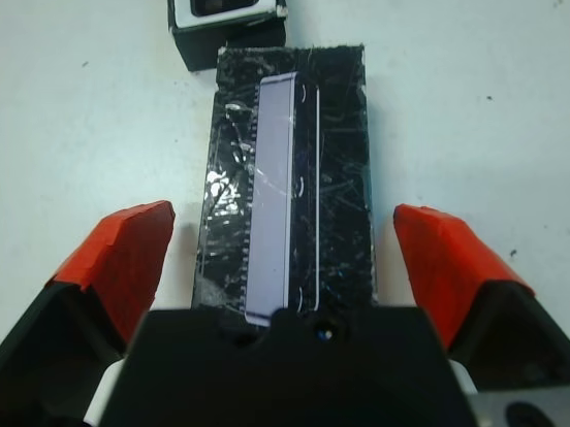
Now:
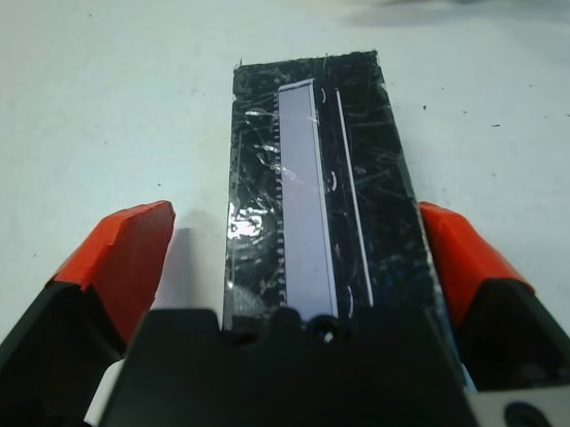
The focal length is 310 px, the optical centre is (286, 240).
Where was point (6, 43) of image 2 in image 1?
out of view
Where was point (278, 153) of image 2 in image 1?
moved
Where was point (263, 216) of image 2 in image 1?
moved
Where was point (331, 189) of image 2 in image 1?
moved
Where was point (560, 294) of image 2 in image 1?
[394, 20]
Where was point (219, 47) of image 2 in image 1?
out of view
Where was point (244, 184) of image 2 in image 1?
moved
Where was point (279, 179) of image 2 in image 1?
moved
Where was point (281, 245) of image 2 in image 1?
moved
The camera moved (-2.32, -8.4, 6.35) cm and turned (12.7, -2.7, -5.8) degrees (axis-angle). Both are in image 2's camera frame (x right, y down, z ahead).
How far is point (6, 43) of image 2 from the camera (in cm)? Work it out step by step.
Match in image 1: out of view, so can't triangulate
Depth by eye ≈ 19.8 cm
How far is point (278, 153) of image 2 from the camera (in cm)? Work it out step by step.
Match in image 1: it moved, so can't triangulate
Depth by eye ≈ 10.6 cm
